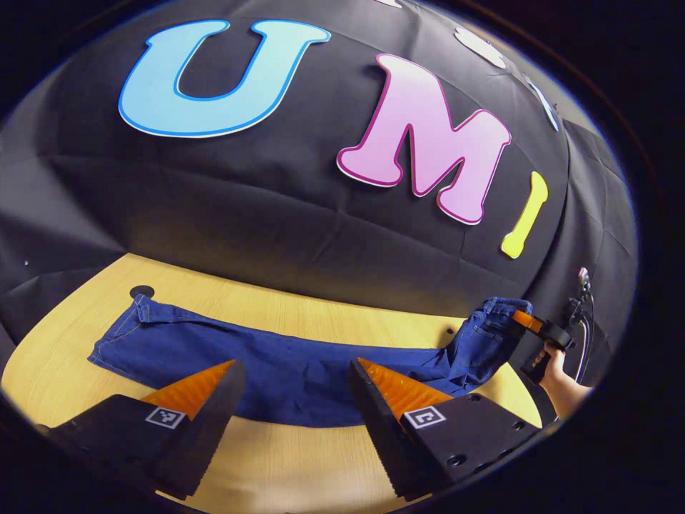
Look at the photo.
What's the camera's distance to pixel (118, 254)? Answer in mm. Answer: 369 millimetres
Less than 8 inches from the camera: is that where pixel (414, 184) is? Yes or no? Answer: No
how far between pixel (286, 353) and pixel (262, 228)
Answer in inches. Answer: 10.1 inches
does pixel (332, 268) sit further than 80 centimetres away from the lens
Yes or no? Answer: No
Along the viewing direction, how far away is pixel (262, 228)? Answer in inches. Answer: 15.3 inches
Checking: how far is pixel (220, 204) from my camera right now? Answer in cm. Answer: 34.3 centimetres
